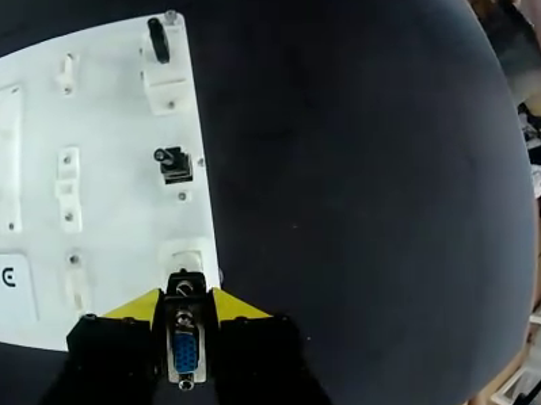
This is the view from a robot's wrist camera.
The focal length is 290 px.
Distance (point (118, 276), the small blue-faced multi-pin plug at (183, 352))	10 cm
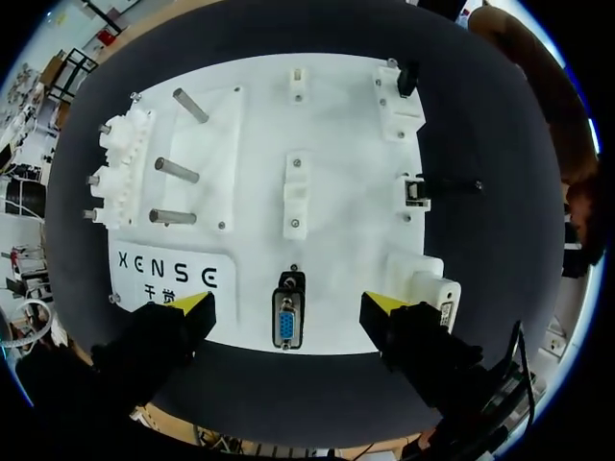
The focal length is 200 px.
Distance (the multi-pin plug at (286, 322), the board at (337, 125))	13 cm
